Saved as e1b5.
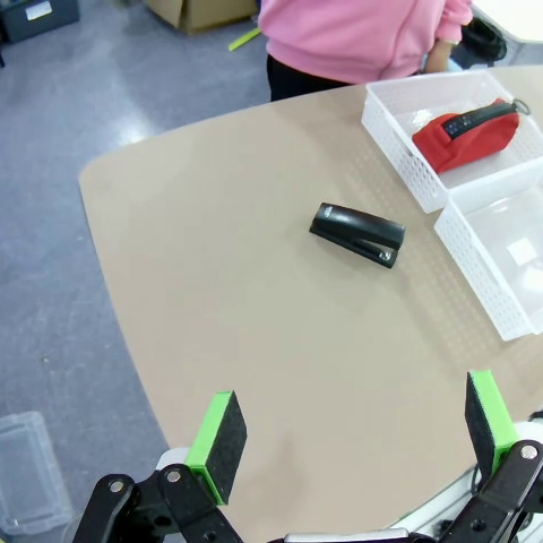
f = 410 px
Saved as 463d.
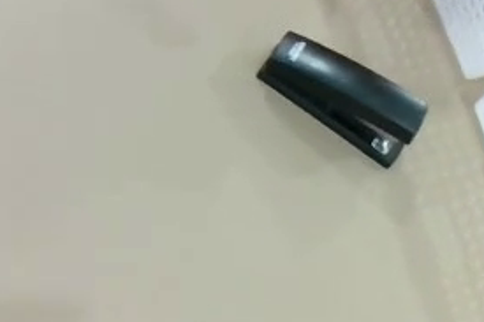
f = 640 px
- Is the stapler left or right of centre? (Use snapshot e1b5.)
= right
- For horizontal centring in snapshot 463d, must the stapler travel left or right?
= left
